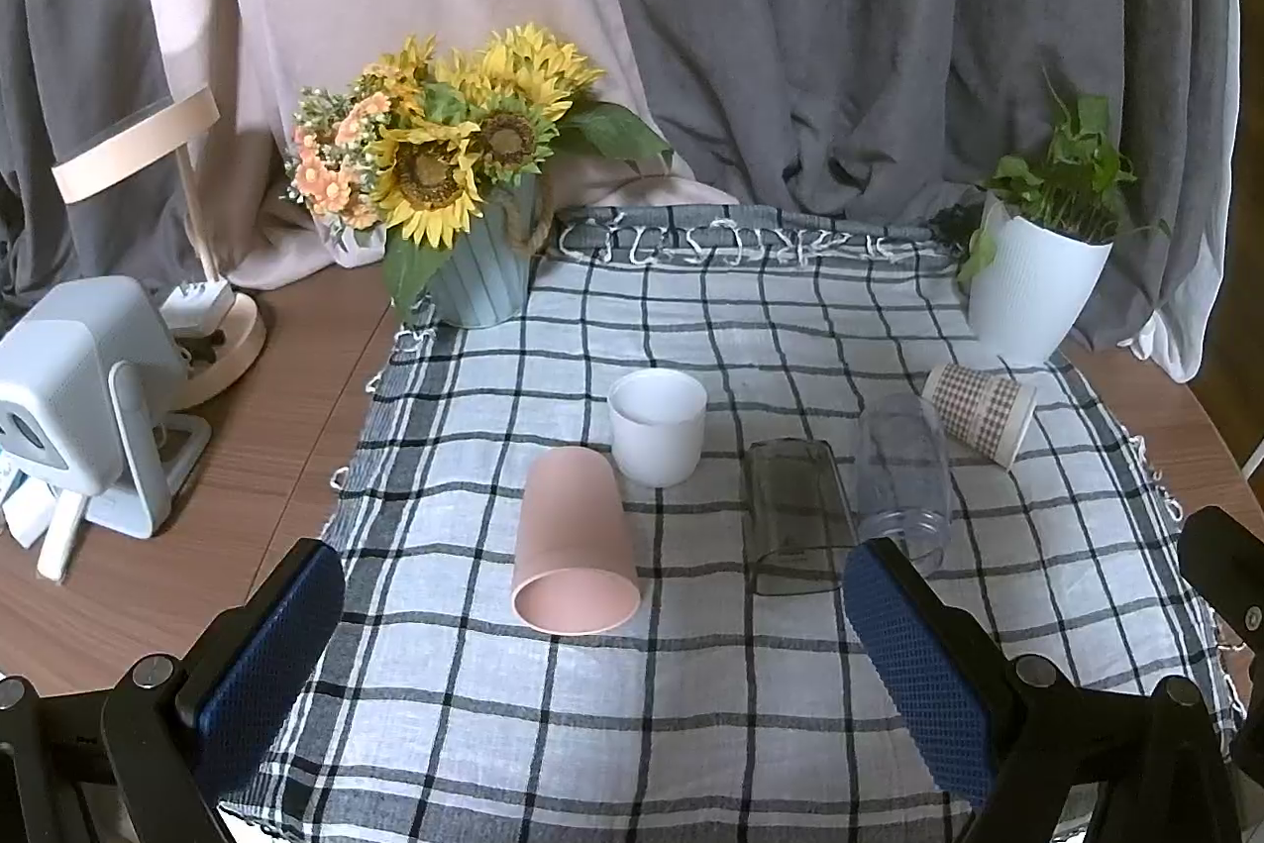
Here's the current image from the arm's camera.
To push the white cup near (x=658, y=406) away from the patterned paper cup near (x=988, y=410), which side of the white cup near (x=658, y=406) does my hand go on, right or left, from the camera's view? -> right
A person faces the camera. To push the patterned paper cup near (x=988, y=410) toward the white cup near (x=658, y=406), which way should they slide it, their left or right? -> right
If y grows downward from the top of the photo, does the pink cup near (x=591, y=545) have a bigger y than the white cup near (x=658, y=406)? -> yes
